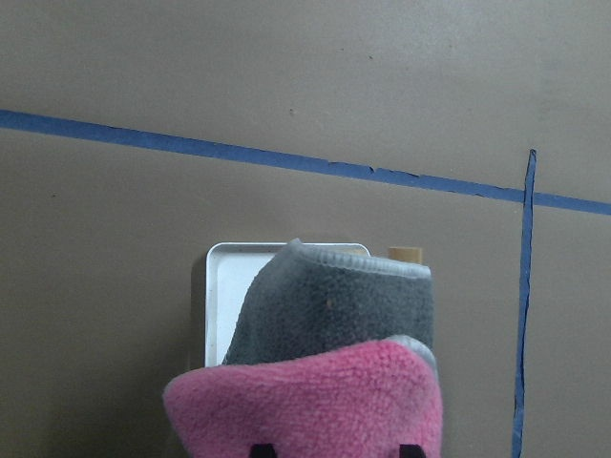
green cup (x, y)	green cup not found
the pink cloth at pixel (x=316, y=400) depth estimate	148 mm
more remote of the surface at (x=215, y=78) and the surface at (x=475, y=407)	the surface at (x=475, y=407)
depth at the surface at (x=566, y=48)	365 mm
